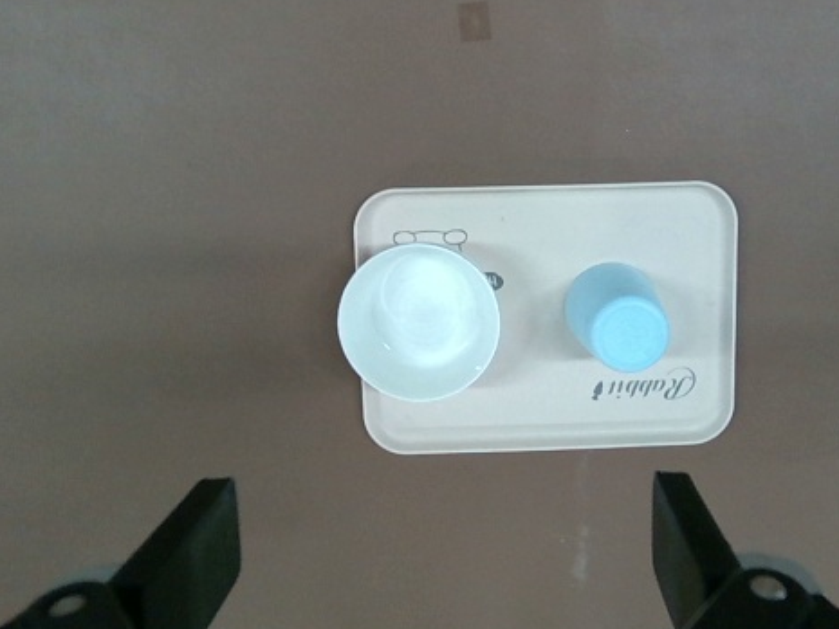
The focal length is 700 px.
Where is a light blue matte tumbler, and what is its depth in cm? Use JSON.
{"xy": [617, 321], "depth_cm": 49.1}
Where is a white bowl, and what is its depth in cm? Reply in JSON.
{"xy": [417, 309], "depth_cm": 55.3}
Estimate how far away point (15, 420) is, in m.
0.578
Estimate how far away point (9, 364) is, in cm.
57.2
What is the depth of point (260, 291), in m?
0.567
